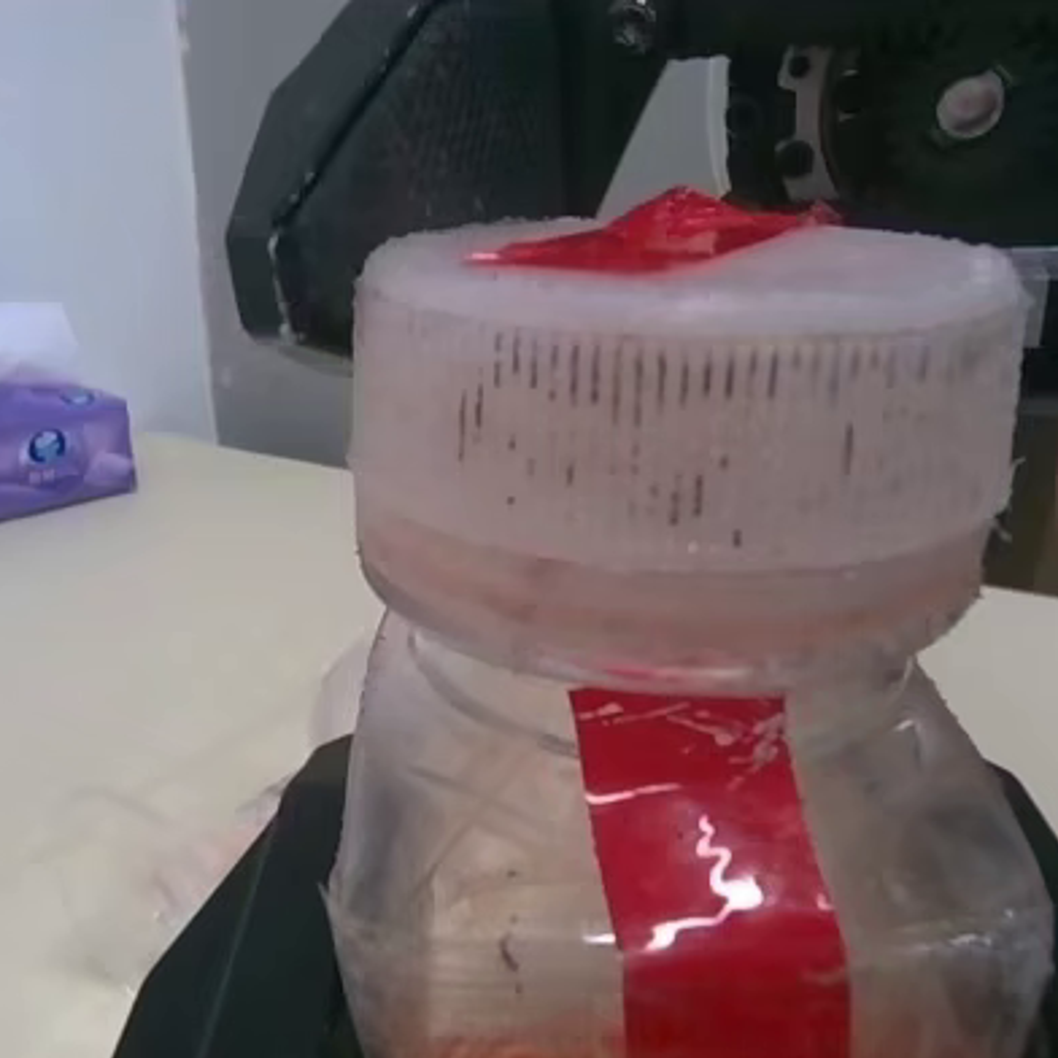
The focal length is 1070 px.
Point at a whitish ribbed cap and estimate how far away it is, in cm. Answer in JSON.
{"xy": [732, 457], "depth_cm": 5.5}
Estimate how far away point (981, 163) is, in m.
0.112
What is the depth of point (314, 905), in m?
0.066
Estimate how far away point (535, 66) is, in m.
0.090
